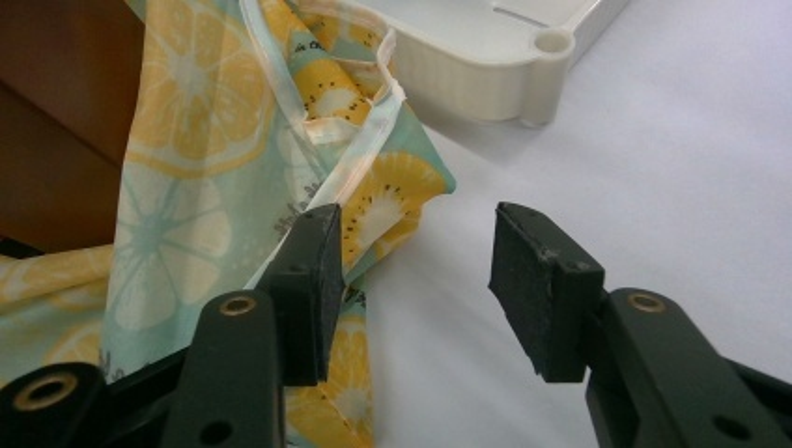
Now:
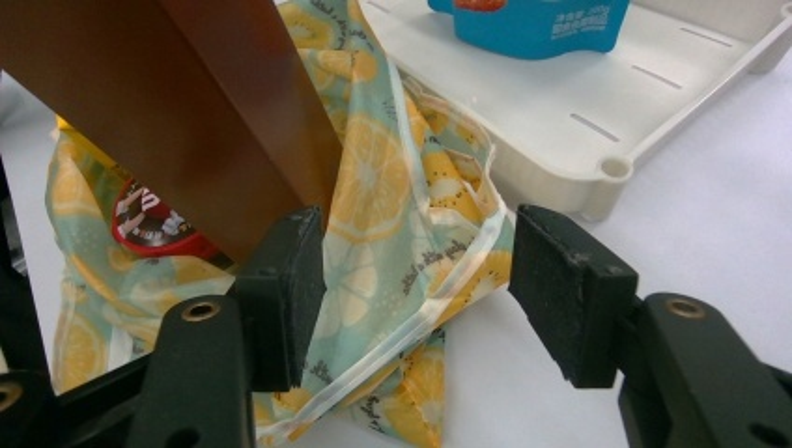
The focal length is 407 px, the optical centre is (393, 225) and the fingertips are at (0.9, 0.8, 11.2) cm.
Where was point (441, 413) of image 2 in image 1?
[368, 402]
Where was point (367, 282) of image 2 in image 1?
[214, 235]
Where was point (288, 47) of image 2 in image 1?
out of view
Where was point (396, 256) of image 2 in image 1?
[260, 193]
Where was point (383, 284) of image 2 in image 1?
[241, 235]
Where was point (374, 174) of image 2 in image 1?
[203, 74]
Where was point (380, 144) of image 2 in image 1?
[208, 31]
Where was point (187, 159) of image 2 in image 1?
out of view
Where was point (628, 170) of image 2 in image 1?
[569, 43]
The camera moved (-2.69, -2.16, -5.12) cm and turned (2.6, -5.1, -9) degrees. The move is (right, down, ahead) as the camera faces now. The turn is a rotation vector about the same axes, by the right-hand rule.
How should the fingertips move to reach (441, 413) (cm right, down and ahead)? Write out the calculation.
Match in image 1: (368, 402)
Lens distortion: small
Without the rotation = (368, 402) rotated by (-2.6, 5.1, 9) degrees = (375, 420)
Disparity in x = 375 - 441 = -66 px
Pixels from centre = 375 - 393 = -18 px
Depth = (focal length * move right - pixels from centre * move ahead) / disparity = (407 * (-2.69) - (-18) * (-5.12)) / (-66) = (-1094.83 - 92.16) / (-66) = -1186.99 / (-66) = 18.0 cm
Right of the camera = (x - centre x) * depth / focal length = (441 - 393) * 18.0 / 407 = 2.1 cm
Down from the camera = (y - centre y) * depth / focal length = (413 - 225) * 18.0 / 407 = 8.3 cm
From the fingertips = (right, down, depth) - fingertips = (2.1, 8.3, 18.0) - (0.9, 0.8, 11.2) = (1.2, 7.5, 6.8) cm
If I closed now, would that point be between the fingertips? no
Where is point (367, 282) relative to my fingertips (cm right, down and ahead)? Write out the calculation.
Match in image 1: (214, 235)
Lens distortion: small
Without the rotation = (214, 235) rotated by (-2.6, 5.1, 9) degrees = (255, 228)
Disparity in x = 255 - 367 = -112 px
Pixels from centre = 255 - 393 = -138 px
Depth = (focal length * move right - pixels from centre * move ahead) / disparity = (407 * (-2.69) - (-138) * (-5.12)) / (-112) = (-1094.83 - 706.56) / (-112) = -1801.39 / (-112) = 16.1 cm
Right of the camera = (x - centre x) * depth / focal length = (367 - 393) * 16.1 / 407 = -1.0 cm
Down from the camera = (y - centre y) * depth / focal length = (282 - 225) * 16.1 / 407 = 2.3 cm
From the fingertips = (right, down, depth) - fingertips = (-1.0, 2.3, 16.1) - (0.9, 0.8, 11.2) = (-1.9, 1.5, 4.9) cm
If I closed now, would that point be between the fingertips? no
